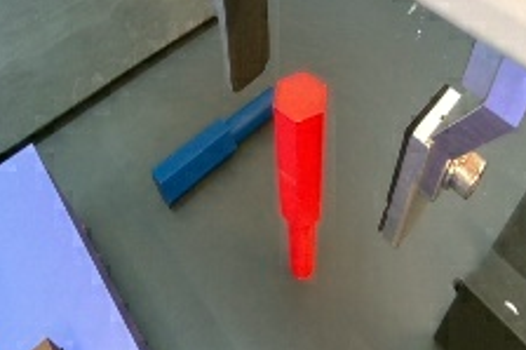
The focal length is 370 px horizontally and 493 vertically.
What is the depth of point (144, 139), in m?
0.277
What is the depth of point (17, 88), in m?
0.266
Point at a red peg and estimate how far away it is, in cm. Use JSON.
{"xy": [301, 99], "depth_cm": 14.4}
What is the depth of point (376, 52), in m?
0.319
